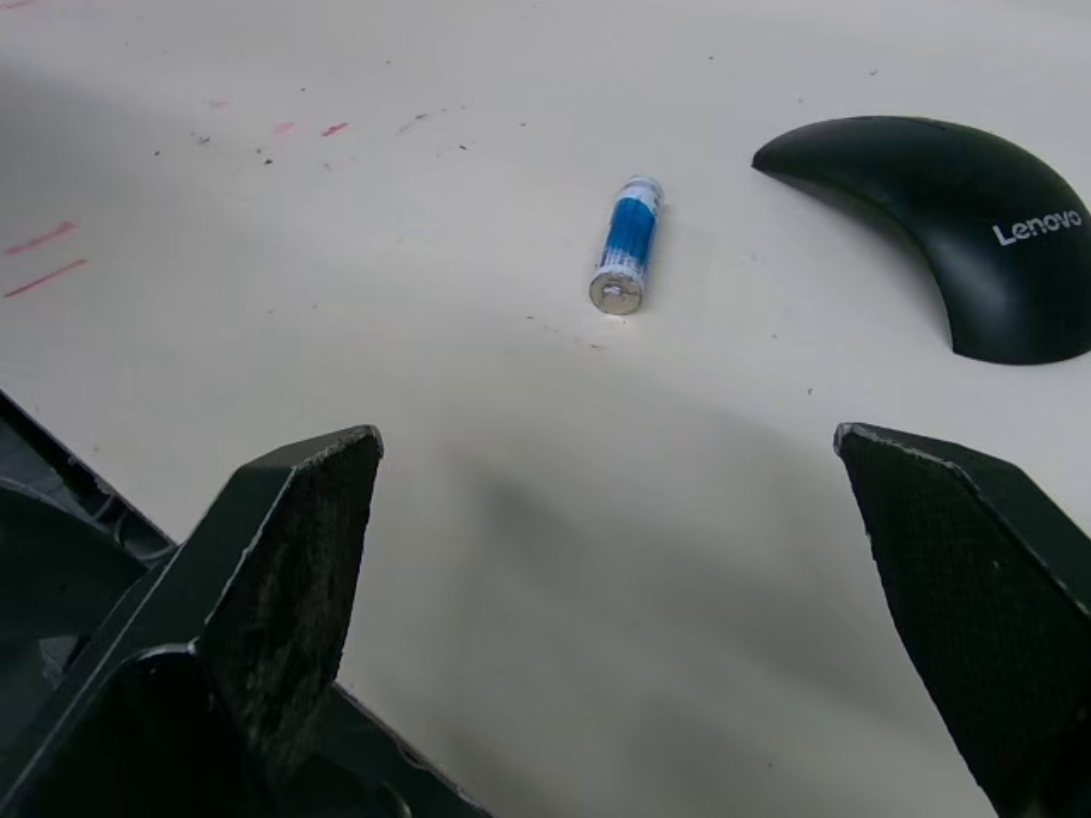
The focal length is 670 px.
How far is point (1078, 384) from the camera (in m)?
0.155
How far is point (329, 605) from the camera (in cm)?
7.9
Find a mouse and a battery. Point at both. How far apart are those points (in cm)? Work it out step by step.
Mouse: pixel (998, 225), depth ≈ 16.5 cm
Battery: pixel (619, 285), depth ≈ 16.9 cm
Offset in the image plane ≈ 9.7 cm
Depth offset = 16.9 - 16.5 = 0.4 cm
Total distance = √(offset in the image plane² + depth offset²) = √(9.7² + 0.4²) = 9.7 cm
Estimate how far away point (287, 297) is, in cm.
18.1
